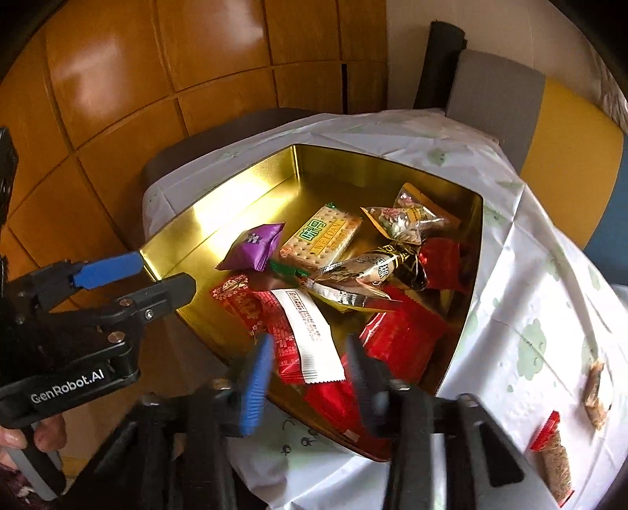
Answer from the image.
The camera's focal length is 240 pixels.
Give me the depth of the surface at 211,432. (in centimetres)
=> The surface at 211,432 appears at a camera distance of 5.2 cm.
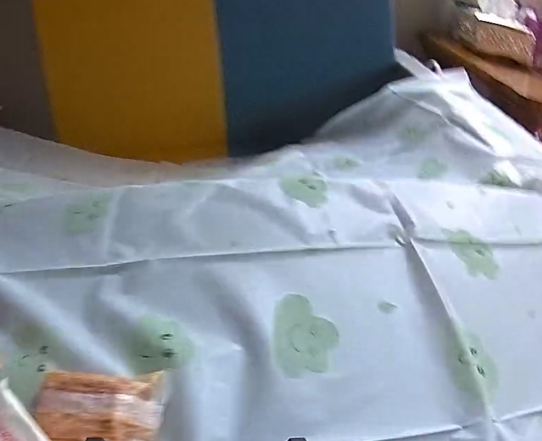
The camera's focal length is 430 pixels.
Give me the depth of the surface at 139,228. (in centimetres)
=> The surface at 139,228 appears at a camera distance of 36.5 cm.
